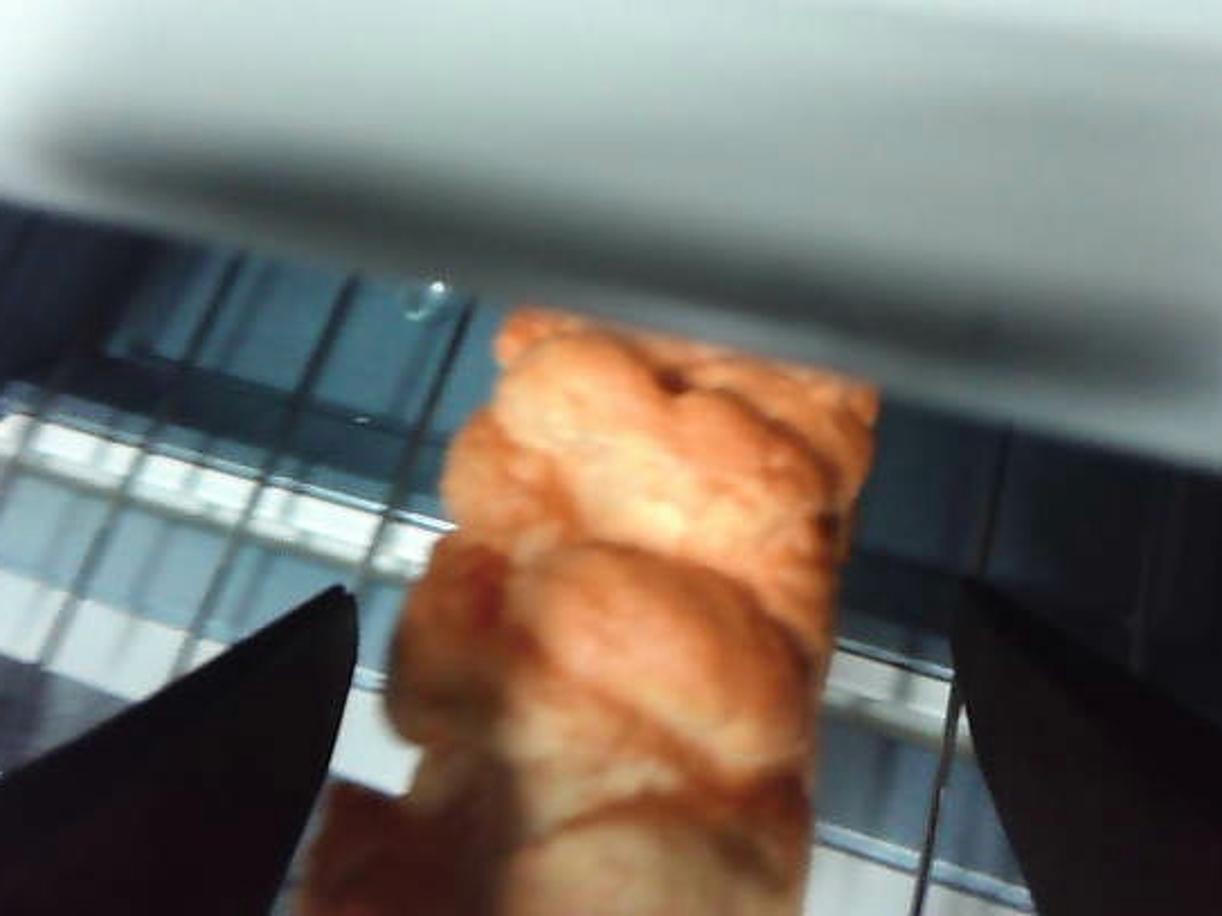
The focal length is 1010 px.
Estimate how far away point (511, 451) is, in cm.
12.2
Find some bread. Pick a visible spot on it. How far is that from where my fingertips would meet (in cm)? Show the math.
Where the fingertips would meet: pixel (660, 616), depth ≈ 12.3 cm
Bread: pixel (613, 647), depth ≈ 10.8 cm
Forward = object depth - fingertip depth = 10.8 - 12.3 = -1.5 cm
Right of the fingertips ≈ -0.5 cm
Down from the fingertips ≈ -0.1 cm
Distance = √(forward² + right² + down²) = √((-1.5)² + (-0.5)² + (-0.1)²) = 1.6 cm
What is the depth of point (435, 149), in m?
0.094
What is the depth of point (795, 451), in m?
0.115
